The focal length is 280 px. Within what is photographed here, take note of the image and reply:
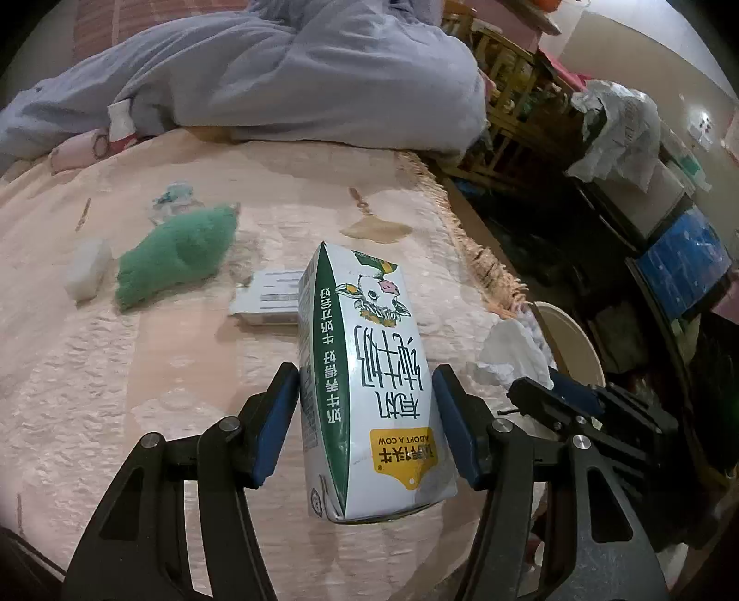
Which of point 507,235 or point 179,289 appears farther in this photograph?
point 507,235

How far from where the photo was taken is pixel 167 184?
0.28 m

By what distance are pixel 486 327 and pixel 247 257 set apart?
226mm

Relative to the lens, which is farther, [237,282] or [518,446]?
[237,282]

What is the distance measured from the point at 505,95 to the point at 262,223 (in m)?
1.02

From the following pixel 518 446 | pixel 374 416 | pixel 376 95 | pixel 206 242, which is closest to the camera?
pixel 518 446

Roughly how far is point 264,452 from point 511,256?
50.09 inches

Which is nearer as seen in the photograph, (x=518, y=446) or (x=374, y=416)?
(x=518, y=446)

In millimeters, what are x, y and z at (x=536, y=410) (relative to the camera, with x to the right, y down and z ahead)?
(92, 58, 126)

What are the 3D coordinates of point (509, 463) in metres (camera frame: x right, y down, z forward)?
(0.037, 0.042, 0.059)

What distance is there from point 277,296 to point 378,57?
0.941 ft

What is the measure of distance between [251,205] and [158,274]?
0.14 metres

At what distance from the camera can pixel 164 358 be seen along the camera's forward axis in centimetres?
17.6

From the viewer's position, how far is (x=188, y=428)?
0.15 meters

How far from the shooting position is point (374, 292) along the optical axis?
12.3cm

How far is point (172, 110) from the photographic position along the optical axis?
0.28 metres

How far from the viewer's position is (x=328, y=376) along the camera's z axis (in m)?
0.09

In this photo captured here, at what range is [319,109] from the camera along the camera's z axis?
0.28 metres

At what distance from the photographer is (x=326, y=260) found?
0.406 feet

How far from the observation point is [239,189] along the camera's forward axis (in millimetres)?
298

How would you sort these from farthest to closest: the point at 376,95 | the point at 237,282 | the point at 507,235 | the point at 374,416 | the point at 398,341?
the point at 507,235 > the point at 376,95 > the point at 237,282 > the point at 398,341 > the point at 374,416

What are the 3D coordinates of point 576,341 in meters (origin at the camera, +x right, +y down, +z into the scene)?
(0.429, 0.081, 0.460)

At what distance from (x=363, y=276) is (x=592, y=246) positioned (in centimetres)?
140.3
